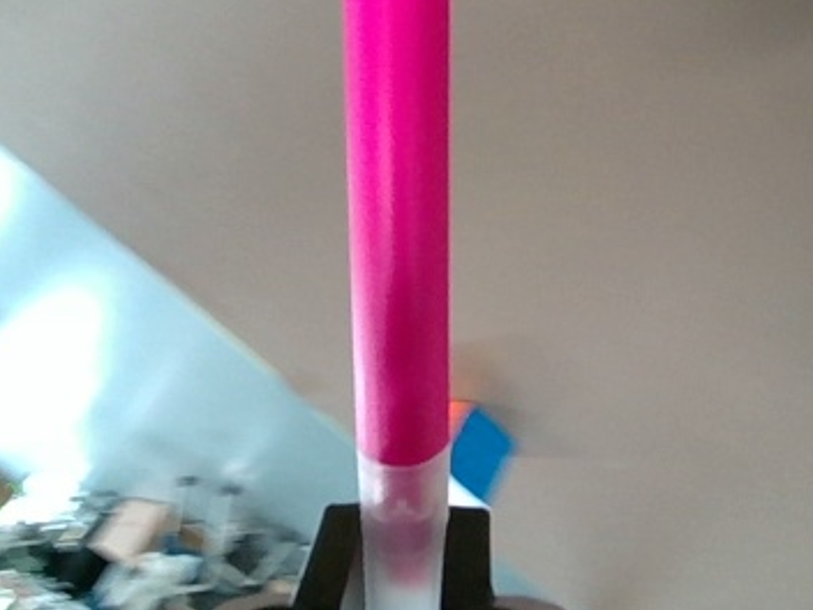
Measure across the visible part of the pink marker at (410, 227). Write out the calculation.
Actual span ≈ 1.4 cm
Endpoints: (349, 227), (449, 227)
Apparent span = 449 − 349 = 100 px
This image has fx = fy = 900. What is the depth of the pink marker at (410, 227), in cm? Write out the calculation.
Depth = focal length × actual span / apparent span = 900 × 1.4 / 100 = 12.6 cm
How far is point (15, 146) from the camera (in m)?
0.690
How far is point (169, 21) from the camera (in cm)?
48.1
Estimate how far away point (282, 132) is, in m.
0.515
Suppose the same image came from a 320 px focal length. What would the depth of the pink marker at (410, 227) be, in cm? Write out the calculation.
Depth = focal length × actual span / apparent span = 320 × 1.4 / 100 = 4.5 cm
